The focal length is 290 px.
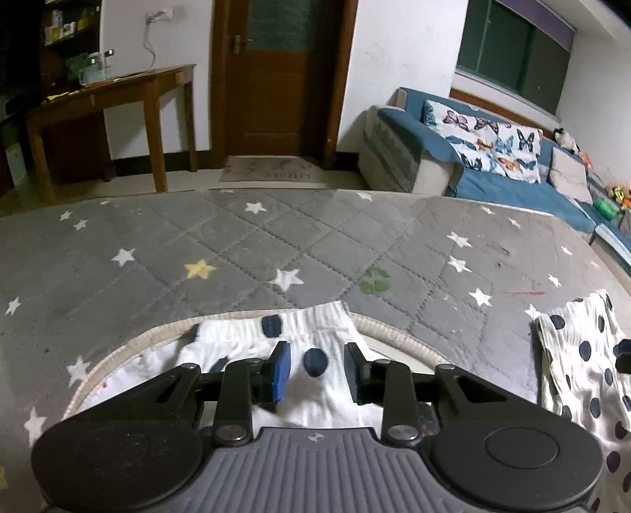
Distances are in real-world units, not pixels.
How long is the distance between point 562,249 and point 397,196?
0.292 meters

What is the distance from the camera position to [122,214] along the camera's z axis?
281 millimetres

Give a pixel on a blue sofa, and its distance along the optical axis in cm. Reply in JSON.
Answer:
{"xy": [493, 189], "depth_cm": 135.6}

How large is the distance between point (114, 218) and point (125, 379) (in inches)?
8.32

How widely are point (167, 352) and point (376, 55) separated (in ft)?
6.592

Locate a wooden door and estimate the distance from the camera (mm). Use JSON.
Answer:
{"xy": [276, 79], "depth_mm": 1727}

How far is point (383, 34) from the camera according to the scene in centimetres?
136.5

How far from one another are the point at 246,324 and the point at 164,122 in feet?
6.733

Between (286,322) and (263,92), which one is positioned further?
(263,92)

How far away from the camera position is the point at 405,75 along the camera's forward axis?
62.12 inches

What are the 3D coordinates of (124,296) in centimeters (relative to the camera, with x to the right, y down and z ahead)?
(-15.7, 1.9, 20.2)

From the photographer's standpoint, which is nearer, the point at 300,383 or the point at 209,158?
the point at 300,383

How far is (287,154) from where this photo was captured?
7.022 ft

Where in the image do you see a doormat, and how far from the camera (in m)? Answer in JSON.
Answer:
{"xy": [272, 170], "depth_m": 1.928}

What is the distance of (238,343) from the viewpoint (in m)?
0.181

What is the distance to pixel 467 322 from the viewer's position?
8.59 inches

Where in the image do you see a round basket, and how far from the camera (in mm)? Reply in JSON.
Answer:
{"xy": [398, 336], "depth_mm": 178}

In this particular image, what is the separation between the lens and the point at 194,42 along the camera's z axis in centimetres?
128.4

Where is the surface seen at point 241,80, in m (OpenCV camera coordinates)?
(-0.531, -1.356, 1.687)

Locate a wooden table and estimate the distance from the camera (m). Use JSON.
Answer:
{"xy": [118, 95], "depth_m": 0.842}

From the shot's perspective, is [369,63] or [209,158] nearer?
[369,63]

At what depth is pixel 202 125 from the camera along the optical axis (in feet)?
5.601
